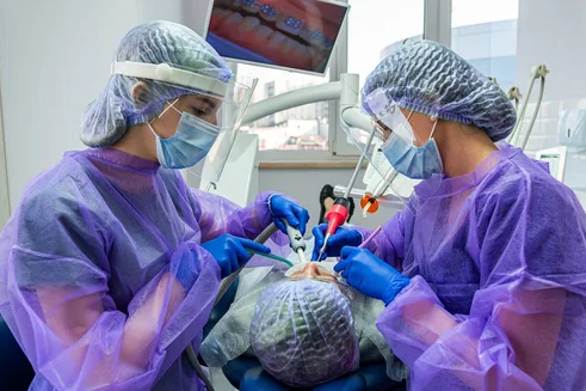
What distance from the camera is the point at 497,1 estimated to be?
3.32 m

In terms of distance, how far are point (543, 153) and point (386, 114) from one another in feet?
5.19

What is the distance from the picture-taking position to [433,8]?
132 inches

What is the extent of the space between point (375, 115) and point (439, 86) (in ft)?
0.50

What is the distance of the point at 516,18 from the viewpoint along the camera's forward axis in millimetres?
3222

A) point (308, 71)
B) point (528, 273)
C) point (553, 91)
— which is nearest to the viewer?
point (528, 273)

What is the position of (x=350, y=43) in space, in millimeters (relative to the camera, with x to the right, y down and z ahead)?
(375, -991, 3422)

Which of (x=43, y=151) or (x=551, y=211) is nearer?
(x=551, y=211)

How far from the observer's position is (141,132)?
107cm

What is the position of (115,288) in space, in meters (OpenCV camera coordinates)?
(-0.35, 0.18, 1.02)

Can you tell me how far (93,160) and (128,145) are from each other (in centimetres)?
7

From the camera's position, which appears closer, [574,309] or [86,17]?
[574,309]

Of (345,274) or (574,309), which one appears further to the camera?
(345,274)

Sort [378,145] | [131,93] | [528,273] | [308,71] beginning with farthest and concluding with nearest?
[308,71], [378,145], [131,93], [528,273]

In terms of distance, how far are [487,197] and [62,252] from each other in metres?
0.77

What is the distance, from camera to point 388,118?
1.09 metres

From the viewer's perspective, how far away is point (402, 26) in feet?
11.3

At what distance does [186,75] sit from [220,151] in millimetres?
242

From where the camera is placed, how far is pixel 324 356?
94 centimetres

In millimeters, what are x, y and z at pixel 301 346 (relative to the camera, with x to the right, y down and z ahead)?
(15, 270, 925)

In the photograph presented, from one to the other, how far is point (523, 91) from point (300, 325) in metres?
2.56

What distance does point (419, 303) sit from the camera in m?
0.95

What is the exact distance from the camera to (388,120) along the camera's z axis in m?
1.09
